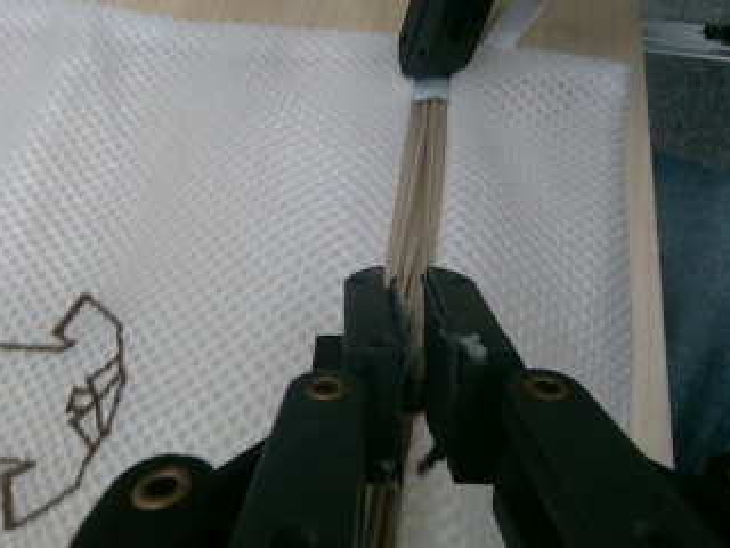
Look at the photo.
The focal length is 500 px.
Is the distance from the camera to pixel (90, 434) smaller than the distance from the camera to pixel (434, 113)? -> yep
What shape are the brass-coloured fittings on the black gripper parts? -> Round rings
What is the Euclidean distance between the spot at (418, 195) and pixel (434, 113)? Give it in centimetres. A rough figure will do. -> 3 centimeters
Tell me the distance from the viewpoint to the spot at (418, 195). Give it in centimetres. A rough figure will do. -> 16 centimeters
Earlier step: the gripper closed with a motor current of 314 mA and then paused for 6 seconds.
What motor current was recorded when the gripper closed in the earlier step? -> The motor current was 314 mA.
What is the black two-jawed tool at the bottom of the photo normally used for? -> It is used for gripping and holding objects.
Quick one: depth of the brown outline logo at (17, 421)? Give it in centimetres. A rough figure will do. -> 14 centimeters
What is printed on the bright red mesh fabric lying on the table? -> The mesh fabric is white, not bright red, and it has a brown line design on it.
